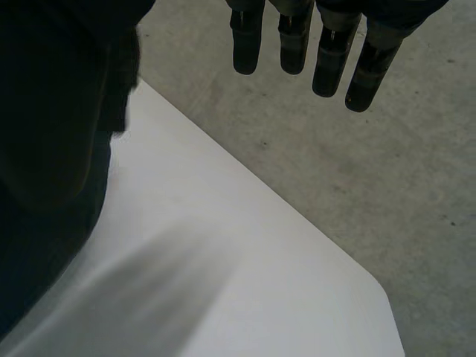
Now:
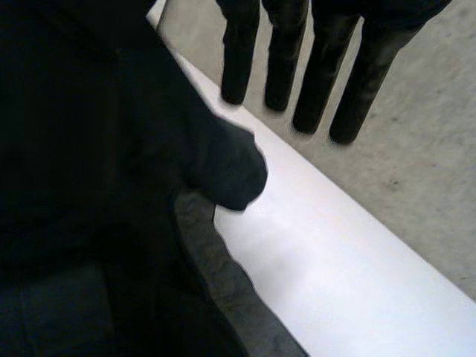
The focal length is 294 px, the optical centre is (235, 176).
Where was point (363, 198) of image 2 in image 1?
[242, 157]
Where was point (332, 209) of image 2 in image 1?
[217, 164]
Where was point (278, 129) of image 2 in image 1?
[173, 99]
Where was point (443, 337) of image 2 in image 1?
[286, 242]
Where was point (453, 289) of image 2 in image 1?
[300, 218]
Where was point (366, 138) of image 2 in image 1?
[243, 109]
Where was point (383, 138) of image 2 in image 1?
[256, 109]
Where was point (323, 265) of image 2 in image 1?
[207, 202]
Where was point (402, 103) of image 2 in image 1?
[269, 81]
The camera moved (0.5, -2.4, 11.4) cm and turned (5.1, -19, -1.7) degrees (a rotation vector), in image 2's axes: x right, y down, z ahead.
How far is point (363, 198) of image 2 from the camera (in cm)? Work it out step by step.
In image 1: (242, 157)
Lens distortion: small
Corrected for the turn = (242, 157) rotated by (-5.1, 19, 1.7) degrees = (344, 185)
Shift in x = 344 − 363 = -19 px
Pixels from centre = 344 − 235 = 109 px
Depth = (focal length × move right − pixels from centre × move ahead) / shift = (294 × 0.5 − 109 × 11.4) / (-19) = (147 − 1242.6) / (-19) = -1095.6 / (-19) = 57.7 cm
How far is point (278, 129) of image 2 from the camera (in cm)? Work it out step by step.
In image 1: (173, 99)
Lens distortion: small
Corrected for the turn = (173, 99) rotated by (-5.1, 19, 1.7) degrees = (274, 127)
Shift in x = 274 − 278 = -4 px, too small to triangulate
Estimated depth ≈ 68.1 cm
